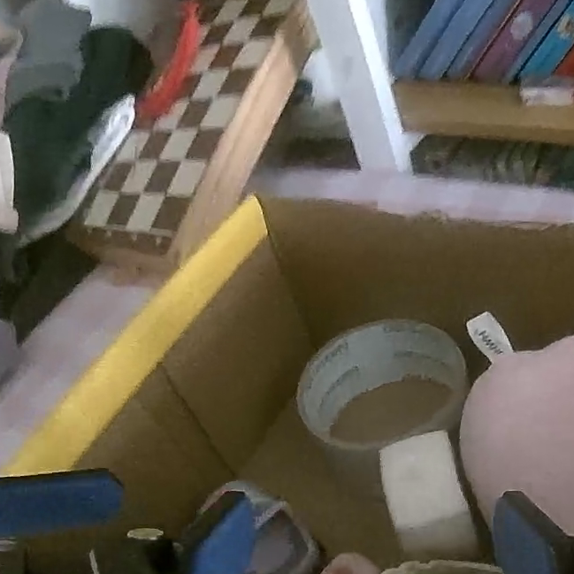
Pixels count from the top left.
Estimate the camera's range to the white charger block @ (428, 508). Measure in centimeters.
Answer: I'd estimate 24.6 centimeters.
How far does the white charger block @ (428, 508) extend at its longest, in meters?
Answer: It's about 0.050 meters long.
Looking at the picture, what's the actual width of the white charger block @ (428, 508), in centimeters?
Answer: Somewhere near 2.9 centimeters.
